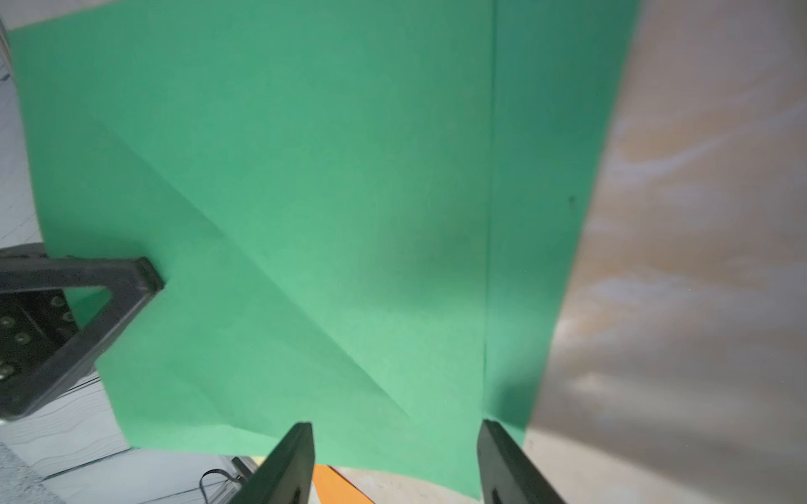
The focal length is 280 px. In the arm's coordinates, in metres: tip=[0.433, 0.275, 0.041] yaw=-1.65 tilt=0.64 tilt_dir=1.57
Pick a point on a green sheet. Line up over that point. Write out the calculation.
Green sheet: pixel (306, 195)
Going straight down, the gripper lands at: (430, 383)
Offset right in the picture ≈ -0.045 m
Offset up in the picture ≈ 0.064 m
Picture right, in the arm's axes = (cos(yaw), sin(yaw)) = (cos(-1.65), sin(-1.65)) = (-0.079, -0.997)
Picture up, in the arm's axes = (-sin(yaw), cos(yaw)) = (0.997, -0.079)
Move = offset right × picture right + offset up × picture up = -0.045 × (-0.079, -0.997) + 0.064 × (0.997, -0.079) = (0.067, 0.040) m
Target = tip + move = (0.433, 0.275) + (0.067, 0.040) = (0.500, 0.315) m
Length of the move = √(0.067² + 0.040²) = 0.078 m
Lined up to begin with (within 0.02 m)? 0.078 ≥ 0.02, so no
